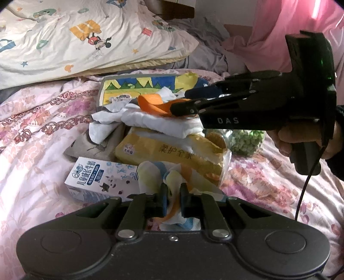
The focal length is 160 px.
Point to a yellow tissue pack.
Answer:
[167,151]

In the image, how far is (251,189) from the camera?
0.245 m

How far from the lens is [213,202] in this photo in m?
0.089

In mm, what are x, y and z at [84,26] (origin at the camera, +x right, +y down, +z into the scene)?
(-337, -459, 402)

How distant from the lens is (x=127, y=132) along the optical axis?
0.892ft

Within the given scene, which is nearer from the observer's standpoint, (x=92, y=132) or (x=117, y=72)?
(x=92, y=132)

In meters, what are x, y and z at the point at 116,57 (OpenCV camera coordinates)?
(-0.210, -0.334, 0.493)

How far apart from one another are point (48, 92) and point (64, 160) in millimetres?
361

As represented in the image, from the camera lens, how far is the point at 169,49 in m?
0.578

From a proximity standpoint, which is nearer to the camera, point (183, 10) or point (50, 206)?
point (50, 206)

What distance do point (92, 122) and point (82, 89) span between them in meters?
0.320

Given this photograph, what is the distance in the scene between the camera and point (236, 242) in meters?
0.052

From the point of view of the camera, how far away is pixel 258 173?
269 millimetres

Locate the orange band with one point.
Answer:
[152, 103]

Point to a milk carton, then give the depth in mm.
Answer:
(101, 179), 187 mm

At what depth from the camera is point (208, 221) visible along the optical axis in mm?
69

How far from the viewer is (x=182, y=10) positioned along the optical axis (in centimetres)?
109.9

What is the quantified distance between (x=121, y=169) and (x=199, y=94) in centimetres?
14.9

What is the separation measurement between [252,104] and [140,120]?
0.156 metres

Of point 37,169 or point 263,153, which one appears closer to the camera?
point 37,169

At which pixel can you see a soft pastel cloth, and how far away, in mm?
(172, 179), 137 mm

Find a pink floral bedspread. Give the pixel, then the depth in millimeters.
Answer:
[38,133], 270 millimeters
